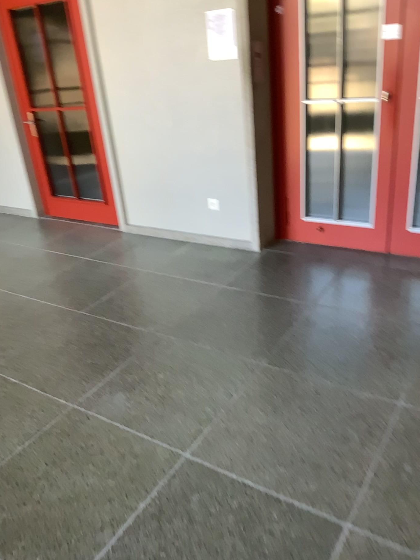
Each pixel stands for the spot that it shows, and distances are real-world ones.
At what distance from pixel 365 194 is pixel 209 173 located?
1.20 meters

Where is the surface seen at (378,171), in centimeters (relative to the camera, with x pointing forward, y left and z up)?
(335, -117, 75)

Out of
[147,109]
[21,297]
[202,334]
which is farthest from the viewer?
[147,109]

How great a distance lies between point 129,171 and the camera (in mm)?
4296

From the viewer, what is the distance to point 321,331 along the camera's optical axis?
9.03 feet

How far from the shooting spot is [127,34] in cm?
373

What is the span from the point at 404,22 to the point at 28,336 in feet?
9.77

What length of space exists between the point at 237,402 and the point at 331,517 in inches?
27.6

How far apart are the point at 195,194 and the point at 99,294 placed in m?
1.20

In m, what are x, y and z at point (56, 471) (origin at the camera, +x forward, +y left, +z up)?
(1.99, 0.63, -0.78)

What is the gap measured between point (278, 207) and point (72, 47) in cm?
229

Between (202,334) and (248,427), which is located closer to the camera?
(248,427)

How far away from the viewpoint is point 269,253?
12.5 feet

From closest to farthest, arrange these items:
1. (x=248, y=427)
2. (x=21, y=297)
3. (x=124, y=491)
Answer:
(x=124, y=491)
(x=248, y=427)
(x=21, y=297)

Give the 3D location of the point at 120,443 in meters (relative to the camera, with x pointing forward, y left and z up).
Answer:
(2.10, 0.38, -0.70)

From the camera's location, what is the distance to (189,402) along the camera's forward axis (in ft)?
7.59

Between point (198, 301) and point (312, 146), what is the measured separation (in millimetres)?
1441

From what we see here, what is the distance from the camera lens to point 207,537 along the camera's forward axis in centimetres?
167

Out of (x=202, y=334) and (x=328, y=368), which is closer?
(x=328, y=368)

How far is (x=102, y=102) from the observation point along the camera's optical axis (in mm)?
4147

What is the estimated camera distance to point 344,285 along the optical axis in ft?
10.6

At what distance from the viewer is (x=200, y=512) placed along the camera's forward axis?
5.77 feet

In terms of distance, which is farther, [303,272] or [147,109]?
[147,109]
